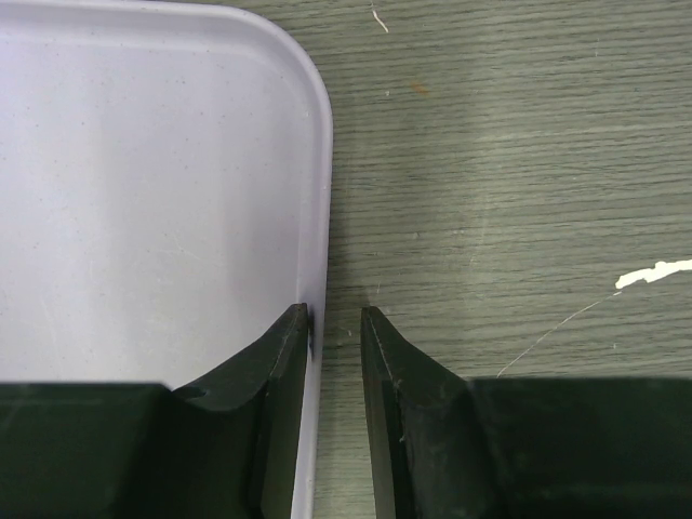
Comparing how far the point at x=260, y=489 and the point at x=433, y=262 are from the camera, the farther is the point at x=433, y=262.
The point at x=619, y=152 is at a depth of 5.6 inches.
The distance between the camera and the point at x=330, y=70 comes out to 5.4 inches.
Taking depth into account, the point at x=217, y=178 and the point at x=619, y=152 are 5.4 inches apart.
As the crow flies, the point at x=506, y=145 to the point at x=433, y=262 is 1.8 inches.
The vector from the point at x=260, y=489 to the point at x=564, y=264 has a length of 5.1 inches.
